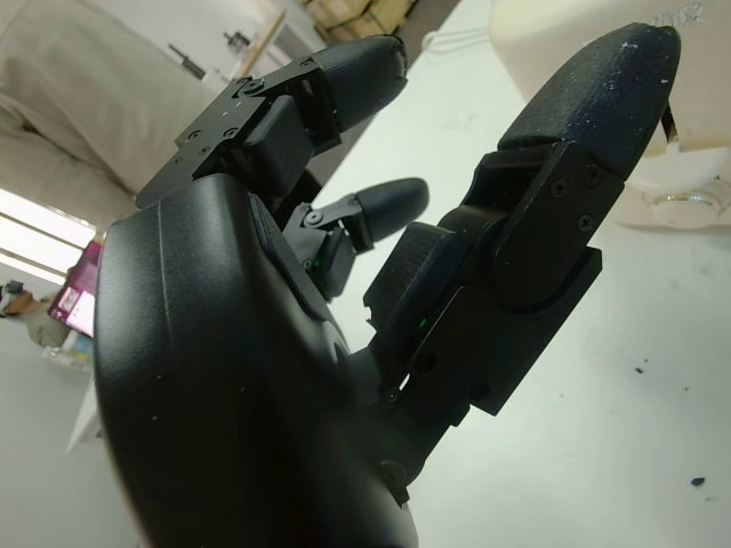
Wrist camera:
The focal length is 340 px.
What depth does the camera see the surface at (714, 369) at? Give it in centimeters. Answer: 15.1 centimeters
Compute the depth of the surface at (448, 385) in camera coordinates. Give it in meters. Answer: 0.069 meters
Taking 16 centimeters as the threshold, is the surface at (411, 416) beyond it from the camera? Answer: no
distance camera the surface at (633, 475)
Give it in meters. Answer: 0.154 meters
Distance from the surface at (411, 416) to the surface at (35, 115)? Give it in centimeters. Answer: 74.1 centimeters
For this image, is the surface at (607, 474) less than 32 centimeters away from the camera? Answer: yes
